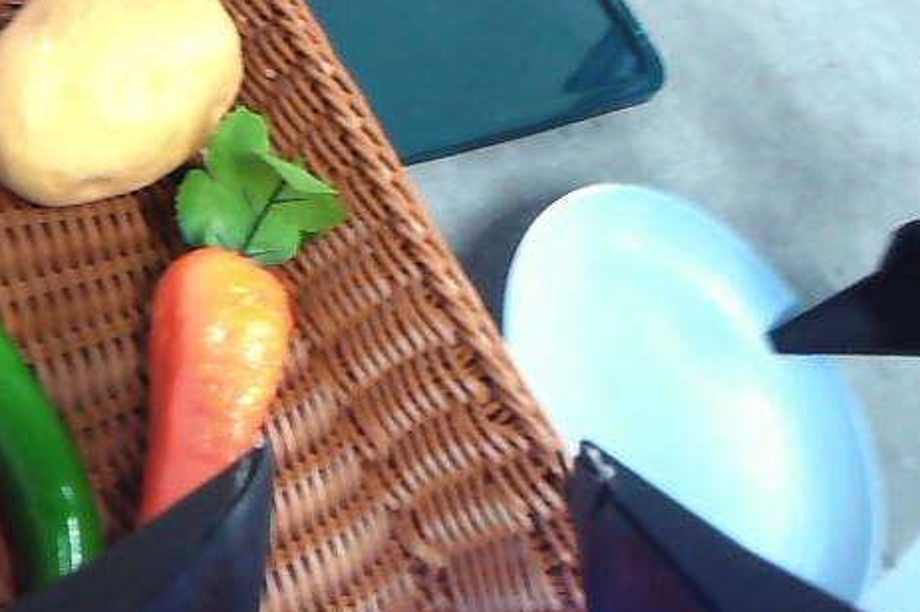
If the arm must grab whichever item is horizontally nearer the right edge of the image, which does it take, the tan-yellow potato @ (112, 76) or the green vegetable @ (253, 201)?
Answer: The green vegetable.
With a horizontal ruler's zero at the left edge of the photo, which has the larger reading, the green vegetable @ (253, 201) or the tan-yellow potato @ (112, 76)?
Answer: The green vegetable.
